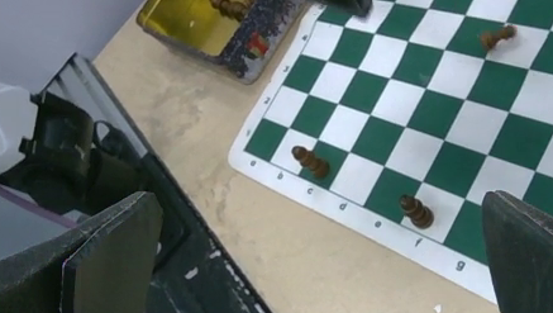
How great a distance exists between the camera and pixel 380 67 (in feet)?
1.580

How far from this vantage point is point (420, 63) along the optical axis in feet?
1.503

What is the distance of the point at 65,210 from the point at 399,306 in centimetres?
31.0

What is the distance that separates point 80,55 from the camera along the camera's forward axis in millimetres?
797

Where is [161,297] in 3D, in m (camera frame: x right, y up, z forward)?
(-0.104, -0.128, 0.513)

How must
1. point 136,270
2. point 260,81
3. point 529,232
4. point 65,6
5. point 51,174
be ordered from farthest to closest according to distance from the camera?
point 65,6 → point 260,81 → point 51,174 → point 136,270 → point 529,232

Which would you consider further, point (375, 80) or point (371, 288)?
point (375, 80)

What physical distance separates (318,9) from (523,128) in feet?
0.827

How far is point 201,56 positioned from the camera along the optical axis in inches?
22.21

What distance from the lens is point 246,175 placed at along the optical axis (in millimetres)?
523

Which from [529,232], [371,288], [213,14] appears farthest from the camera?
[213,14]

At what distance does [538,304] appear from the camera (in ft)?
0.348

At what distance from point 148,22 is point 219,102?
14.1 centimetres

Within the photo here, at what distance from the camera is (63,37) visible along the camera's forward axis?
77.2 cm

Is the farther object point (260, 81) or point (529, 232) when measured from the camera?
point (260, 81)

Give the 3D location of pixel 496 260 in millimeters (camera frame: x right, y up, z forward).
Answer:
(55, -26, 134)

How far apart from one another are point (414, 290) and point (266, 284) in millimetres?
131

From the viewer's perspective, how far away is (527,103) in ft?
1.281

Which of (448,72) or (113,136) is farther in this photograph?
(113,136)

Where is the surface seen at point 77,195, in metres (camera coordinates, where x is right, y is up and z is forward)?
(-0.175, -0.035, 0.506)

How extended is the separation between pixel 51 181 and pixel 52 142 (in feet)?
0.112

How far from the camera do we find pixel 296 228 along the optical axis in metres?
0.467

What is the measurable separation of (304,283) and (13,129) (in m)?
0.261
